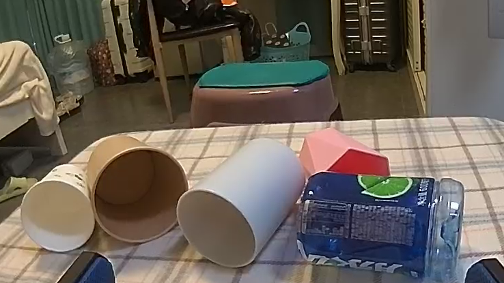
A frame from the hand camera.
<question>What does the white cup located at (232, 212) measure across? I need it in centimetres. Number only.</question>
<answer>6.4</answer>
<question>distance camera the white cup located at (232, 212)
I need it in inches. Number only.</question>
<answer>11.4</answer>
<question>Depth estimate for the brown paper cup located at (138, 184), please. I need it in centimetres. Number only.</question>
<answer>41.0</answer>
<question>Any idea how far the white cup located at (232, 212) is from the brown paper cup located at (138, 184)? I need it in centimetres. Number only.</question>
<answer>16.6</answer>
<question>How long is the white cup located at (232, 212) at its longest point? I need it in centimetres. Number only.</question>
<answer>11.4</answer>
